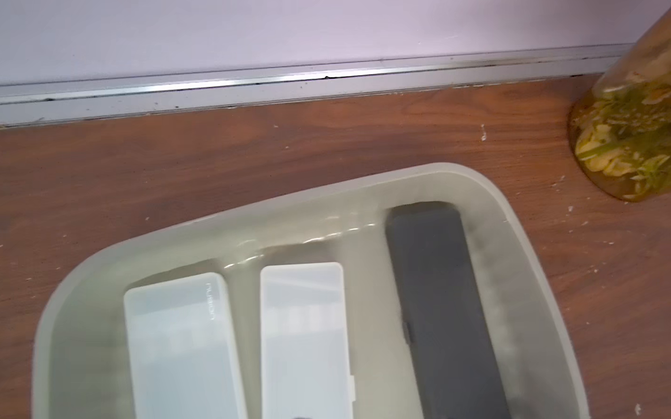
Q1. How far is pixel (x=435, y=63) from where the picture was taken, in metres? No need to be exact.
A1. about 0.37 metres

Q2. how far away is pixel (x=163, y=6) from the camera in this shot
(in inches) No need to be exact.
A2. about 11 inches

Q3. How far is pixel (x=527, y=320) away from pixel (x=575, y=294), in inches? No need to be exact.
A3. about 4 inches

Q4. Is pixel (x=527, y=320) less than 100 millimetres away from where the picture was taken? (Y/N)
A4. N

